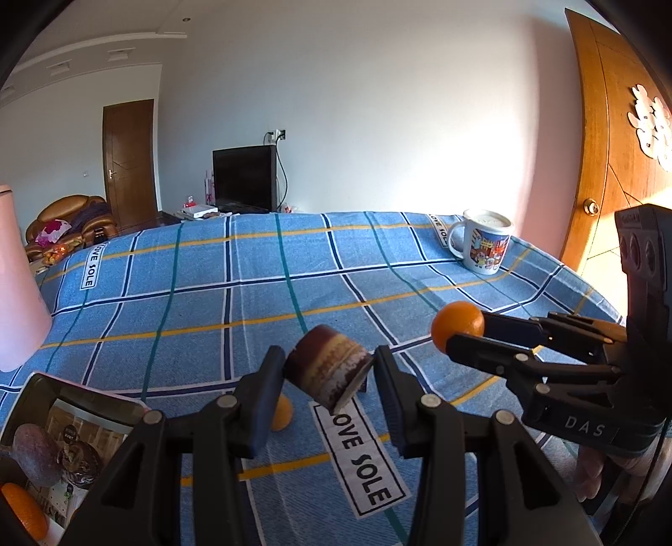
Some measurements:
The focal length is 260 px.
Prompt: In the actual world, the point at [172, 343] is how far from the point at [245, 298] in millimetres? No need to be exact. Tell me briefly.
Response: Close to 103 millimetres.

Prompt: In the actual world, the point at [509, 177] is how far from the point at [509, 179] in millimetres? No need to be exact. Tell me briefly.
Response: Close to 8 millimetres.

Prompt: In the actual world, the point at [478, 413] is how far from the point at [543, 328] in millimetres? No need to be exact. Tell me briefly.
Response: Close to 85 millimetres.

